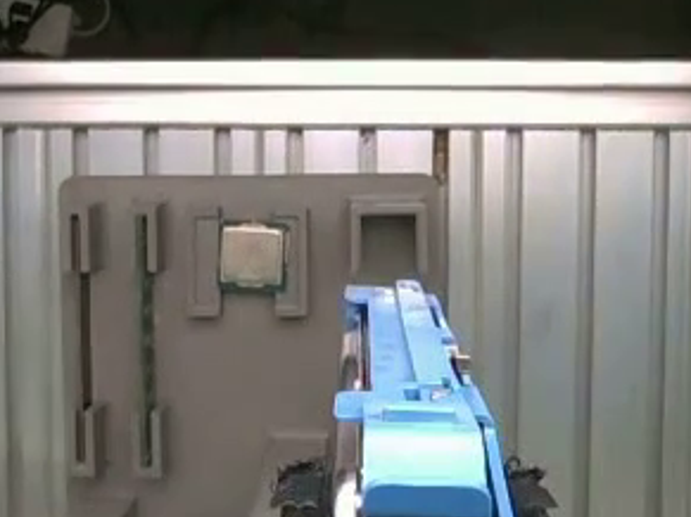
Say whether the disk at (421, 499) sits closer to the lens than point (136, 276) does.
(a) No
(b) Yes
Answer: b
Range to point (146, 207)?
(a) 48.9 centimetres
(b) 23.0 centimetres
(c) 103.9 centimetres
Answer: a
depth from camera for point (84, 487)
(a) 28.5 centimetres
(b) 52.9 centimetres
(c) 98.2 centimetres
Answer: b
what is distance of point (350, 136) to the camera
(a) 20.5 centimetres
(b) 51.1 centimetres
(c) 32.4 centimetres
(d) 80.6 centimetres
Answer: b
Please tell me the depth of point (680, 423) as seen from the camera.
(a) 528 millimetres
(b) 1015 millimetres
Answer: a
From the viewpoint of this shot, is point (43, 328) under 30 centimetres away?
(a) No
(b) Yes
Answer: a
